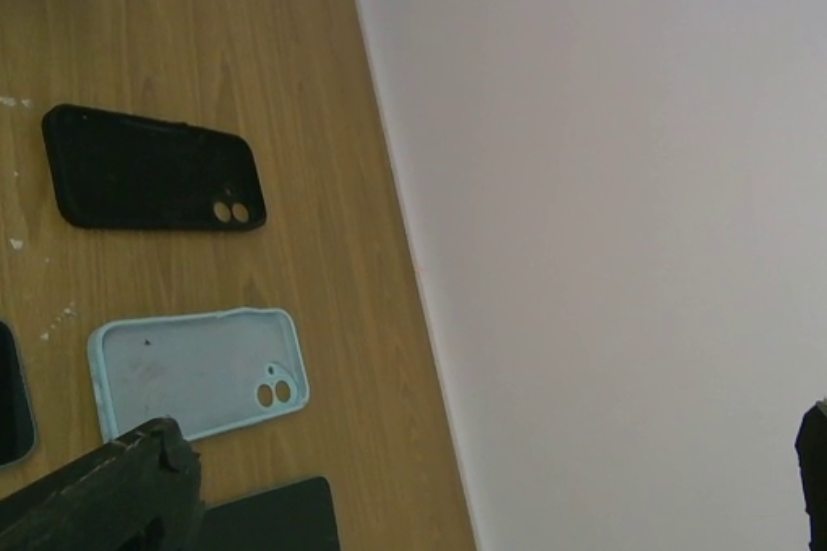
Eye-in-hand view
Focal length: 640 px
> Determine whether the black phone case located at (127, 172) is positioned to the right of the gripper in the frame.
No.
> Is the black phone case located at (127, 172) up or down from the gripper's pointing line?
Down.
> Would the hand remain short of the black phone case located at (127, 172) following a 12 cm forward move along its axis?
Yes.
